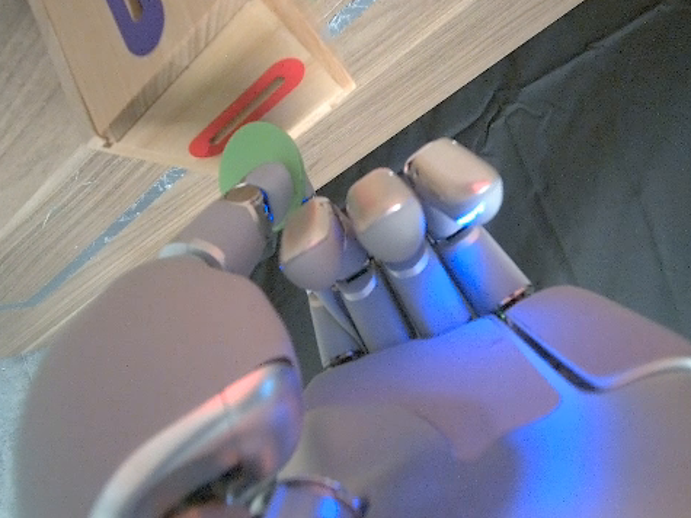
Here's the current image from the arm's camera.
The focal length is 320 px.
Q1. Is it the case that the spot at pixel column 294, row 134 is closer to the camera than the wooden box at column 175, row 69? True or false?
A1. False.

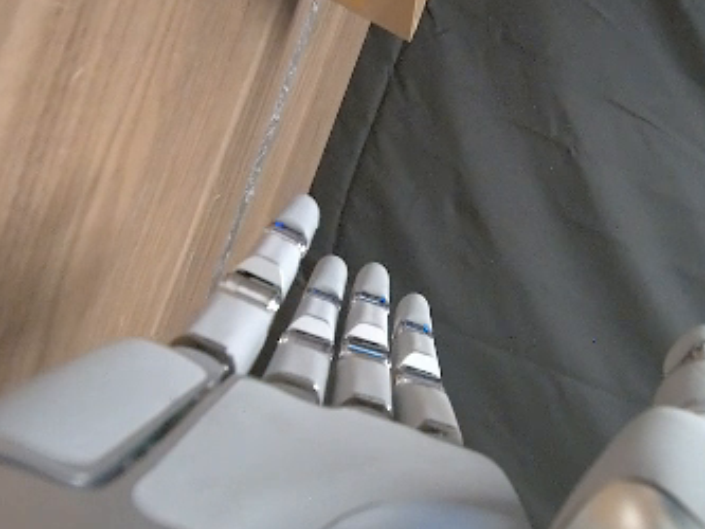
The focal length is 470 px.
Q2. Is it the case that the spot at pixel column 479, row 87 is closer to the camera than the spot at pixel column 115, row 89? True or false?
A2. False.

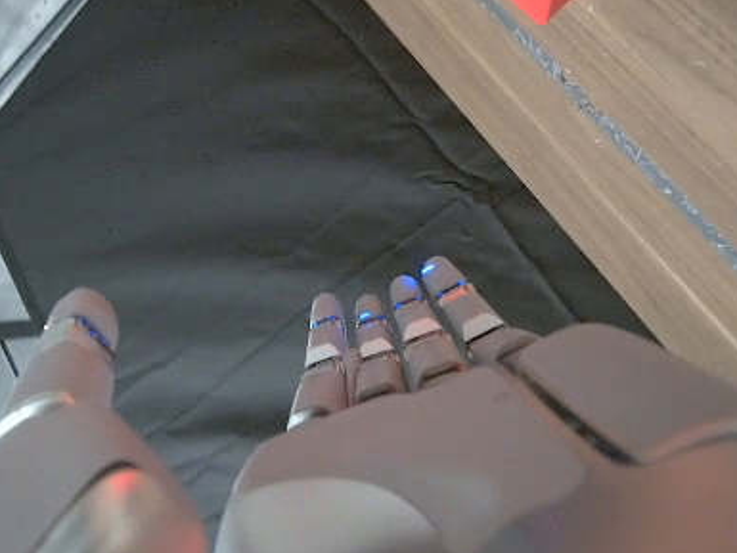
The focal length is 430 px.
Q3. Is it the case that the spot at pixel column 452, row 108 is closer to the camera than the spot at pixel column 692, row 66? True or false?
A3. False.

